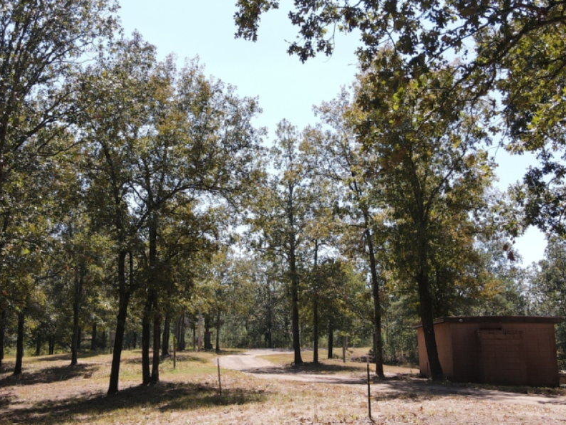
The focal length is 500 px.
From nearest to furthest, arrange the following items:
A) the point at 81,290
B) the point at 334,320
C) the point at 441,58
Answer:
the point at 441,58 < the point at 81,290 < the point at 334,320

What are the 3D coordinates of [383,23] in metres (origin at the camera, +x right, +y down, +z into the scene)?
(1.45, -2.74, 7.30)

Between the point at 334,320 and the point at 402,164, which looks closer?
the point at 402,164

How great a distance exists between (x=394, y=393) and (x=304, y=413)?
5.12 m

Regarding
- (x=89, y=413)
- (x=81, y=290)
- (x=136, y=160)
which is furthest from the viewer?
(x=81, y=290)

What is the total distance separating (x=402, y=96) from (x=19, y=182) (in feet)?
40.2

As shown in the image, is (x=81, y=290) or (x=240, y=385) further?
(x=81, y=290)

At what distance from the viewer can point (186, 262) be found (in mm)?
19980

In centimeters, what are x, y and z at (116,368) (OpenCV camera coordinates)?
(-639, 597, 1917)

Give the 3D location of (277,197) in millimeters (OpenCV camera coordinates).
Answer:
(-342, -993, 32965)

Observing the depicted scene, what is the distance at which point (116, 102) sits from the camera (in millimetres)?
15201

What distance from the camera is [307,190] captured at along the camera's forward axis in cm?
3346

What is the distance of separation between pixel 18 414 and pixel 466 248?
68.4ft

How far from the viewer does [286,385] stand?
20.2 m

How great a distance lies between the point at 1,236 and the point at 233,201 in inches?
347

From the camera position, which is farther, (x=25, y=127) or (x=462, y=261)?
(x=462, y=261)

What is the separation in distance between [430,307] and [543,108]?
1469cm

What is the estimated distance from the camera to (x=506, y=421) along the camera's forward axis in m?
9.84

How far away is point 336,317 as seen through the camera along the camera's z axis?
40996 millimetres

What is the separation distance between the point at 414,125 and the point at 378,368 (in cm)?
1959

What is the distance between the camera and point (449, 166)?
21707 millimetres

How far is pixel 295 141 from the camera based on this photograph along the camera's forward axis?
112 ft

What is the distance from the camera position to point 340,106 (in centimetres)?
2677
